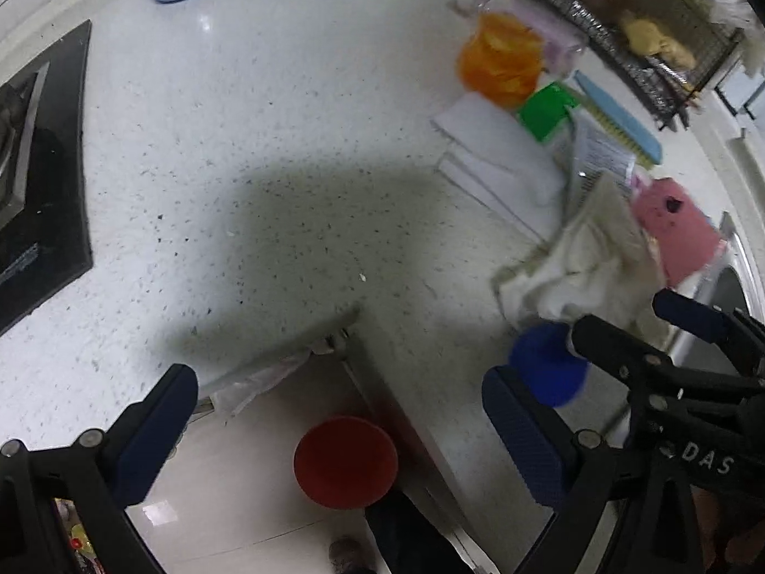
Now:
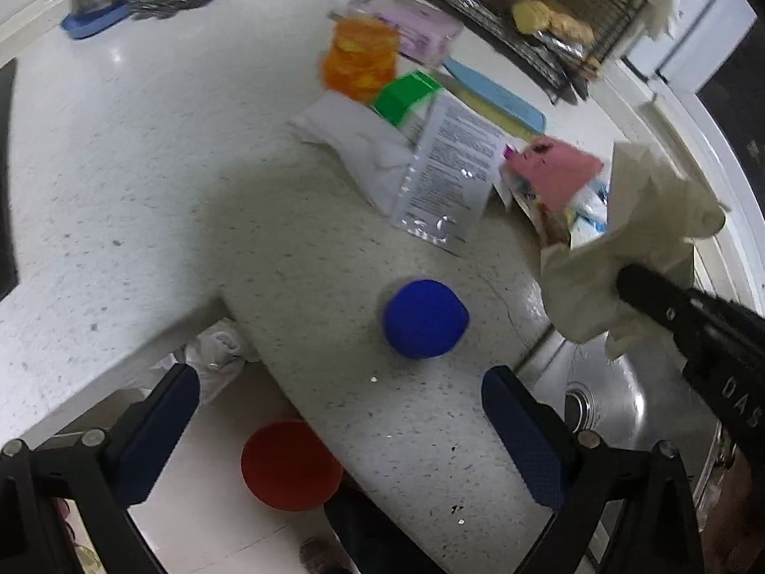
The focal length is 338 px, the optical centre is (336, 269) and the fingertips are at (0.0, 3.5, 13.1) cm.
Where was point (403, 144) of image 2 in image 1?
[553, 164]
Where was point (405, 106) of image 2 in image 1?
[554, 122]
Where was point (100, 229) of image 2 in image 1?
[206, 213]
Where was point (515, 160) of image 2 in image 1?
[645, 209]
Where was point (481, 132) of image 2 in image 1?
[622, 162]
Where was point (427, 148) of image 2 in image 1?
[579, 174]
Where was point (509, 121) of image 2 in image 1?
[631, 146]
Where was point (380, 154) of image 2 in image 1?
[534, 172]
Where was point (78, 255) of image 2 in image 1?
[176, 241]
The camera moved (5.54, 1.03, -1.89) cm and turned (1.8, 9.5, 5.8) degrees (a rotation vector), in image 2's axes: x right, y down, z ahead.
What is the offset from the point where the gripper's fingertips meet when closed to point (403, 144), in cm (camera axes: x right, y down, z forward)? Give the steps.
In image 1: (553, 164)
Lens distortion: too large to triangulate
Depth by eye ~ 22.7 cm
Right of the camera ~ 4.8 cm
Down from the camera ~ -8.9 cm
Offset = (right, down, depth) - fingertips = (4.8, -8.9, 22.7) - (0.0, 3.5, 13.1) = (4.8, -12.4, 9.6) cm
Between the fingers? no
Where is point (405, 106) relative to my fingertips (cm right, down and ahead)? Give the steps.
In image 1: (554, 122)
Lens distortion: too large to triangulate
Depth by eye ~ 22.1 cm
Right of the camera ~ 5.0 cm
Down from the camera ~ -11.8 cm
Offset = (right, down, depth) - fingertips = (5.0, -11.8, 22.1) - (0.0, 3.5, 13.1) = (5.0, -15.3, 9.0) cm
Between the fingers? no
